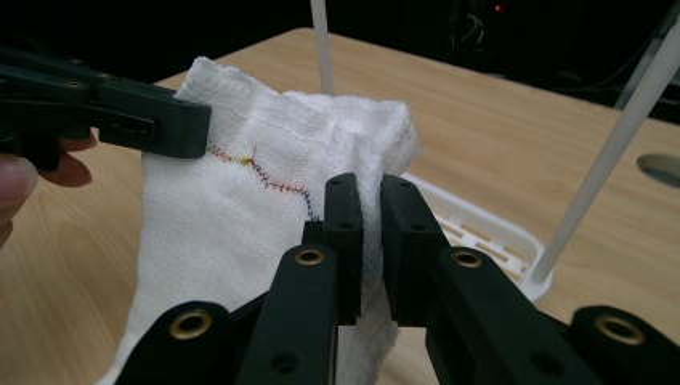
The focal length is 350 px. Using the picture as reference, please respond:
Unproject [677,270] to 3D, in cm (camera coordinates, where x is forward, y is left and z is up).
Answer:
(23.1, -22.5, -5.2)

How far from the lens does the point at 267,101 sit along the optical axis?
0.448ft

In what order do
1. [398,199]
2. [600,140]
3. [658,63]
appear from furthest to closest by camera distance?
1. [600,140]
2. [658,63]
3. [398,199]

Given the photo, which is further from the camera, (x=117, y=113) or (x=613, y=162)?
(x=613, y=162)

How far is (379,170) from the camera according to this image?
0.105m

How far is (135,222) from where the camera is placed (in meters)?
0.284

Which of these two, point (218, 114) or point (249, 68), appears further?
point (249, 68)

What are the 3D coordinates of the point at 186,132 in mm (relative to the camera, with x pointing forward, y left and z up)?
(127, 56, 22)

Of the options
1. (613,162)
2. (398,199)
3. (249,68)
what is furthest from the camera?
(249,68)

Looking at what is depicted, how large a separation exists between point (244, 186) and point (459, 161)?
24.6 cm

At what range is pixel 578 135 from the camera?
13.50 inches

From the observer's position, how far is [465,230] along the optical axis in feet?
0.804

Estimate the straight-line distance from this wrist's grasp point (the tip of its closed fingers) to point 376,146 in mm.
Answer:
21

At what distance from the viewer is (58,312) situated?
8.91 inches

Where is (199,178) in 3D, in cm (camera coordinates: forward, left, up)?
(13.2, 5.3, 0.5)

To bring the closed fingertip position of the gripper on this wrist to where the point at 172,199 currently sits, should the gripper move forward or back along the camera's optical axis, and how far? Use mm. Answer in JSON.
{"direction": "forward", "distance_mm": 22}

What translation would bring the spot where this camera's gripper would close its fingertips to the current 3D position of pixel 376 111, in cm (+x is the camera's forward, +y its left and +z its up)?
(1.5, -0.5, 3.6)

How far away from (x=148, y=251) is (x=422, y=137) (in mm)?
276

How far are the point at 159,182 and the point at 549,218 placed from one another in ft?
0.877

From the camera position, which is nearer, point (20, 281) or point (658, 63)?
point (658, 63)

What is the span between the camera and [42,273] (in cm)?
25.0

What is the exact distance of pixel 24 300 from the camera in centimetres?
23.4

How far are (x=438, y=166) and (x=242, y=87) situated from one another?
224 mm

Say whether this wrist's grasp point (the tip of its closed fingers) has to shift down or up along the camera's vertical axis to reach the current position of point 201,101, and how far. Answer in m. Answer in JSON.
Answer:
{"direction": "up", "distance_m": 0.042}

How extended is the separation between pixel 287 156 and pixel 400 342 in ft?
0.450

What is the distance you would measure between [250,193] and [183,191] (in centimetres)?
2.9

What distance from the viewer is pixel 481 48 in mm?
1725
